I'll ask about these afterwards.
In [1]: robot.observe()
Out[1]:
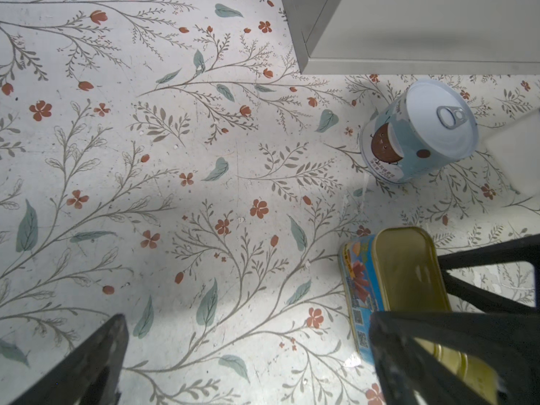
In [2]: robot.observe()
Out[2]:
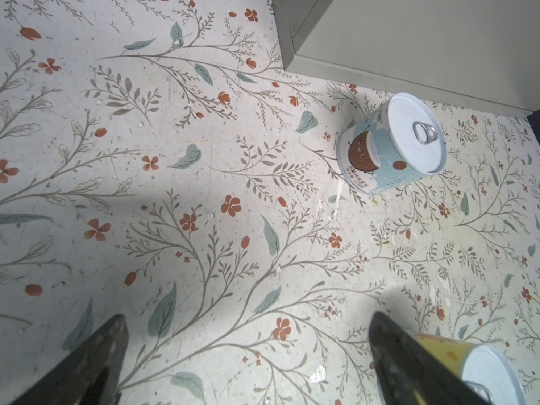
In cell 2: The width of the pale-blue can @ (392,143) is 0.069 metres.
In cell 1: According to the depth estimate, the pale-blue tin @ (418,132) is 0.201 metres from the camera.
